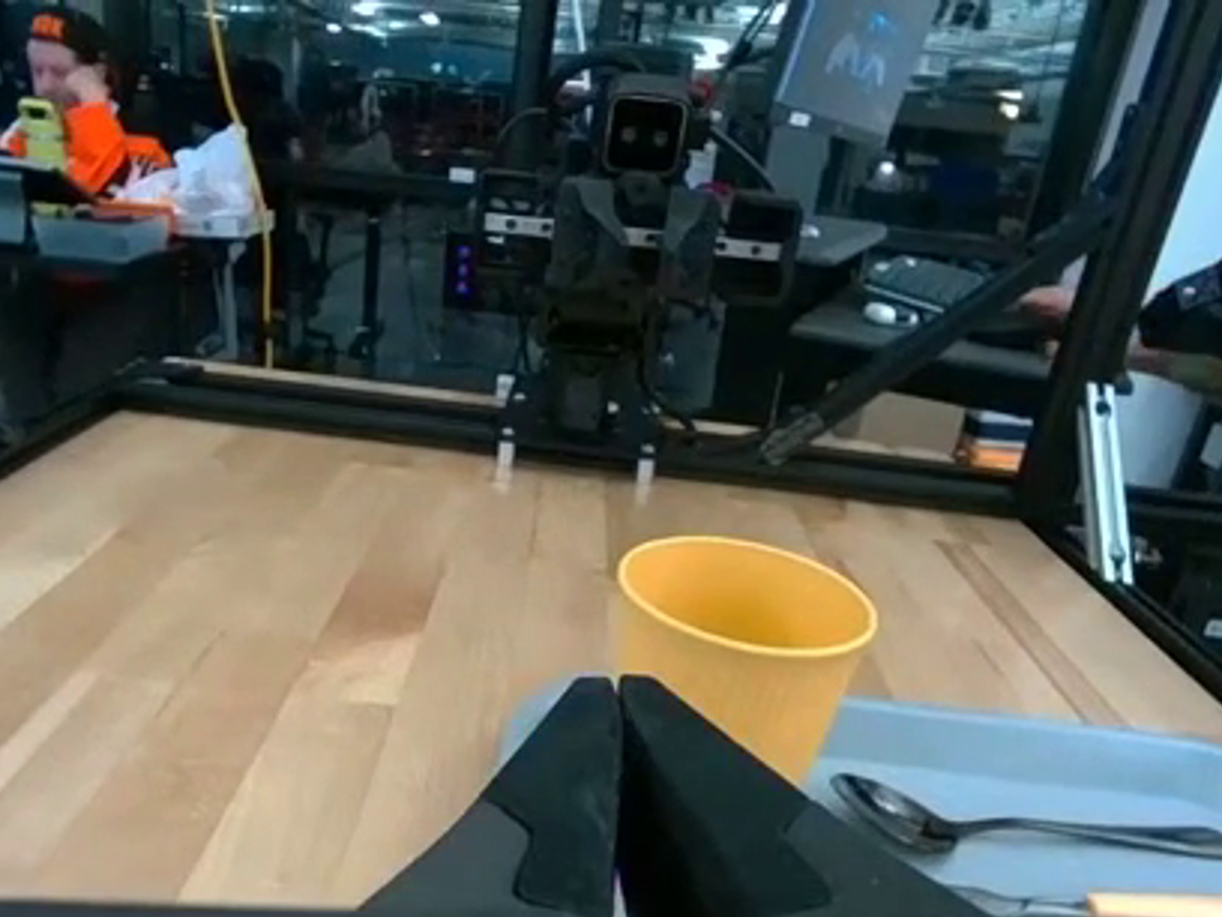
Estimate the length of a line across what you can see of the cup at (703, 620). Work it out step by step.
Real size ≈ 7.5 cm
Endpoints: (619, 578), (842, 690)
Apparent size = √((842 - 619)² + (690 - 578)²) = 250 px
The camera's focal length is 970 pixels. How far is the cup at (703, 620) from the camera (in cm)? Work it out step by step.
Depth = focal length · real size / apparent size = 970 · 7.5 / 250 = 29.1 cm
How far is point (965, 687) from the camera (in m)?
0.496
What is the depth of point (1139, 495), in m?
0.770
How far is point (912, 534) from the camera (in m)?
0.698
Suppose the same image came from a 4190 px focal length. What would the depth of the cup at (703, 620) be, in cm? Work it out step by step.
Depth = focal length · real size / apparent size = 4190 · 7.5 / 250 = 125.7 cm
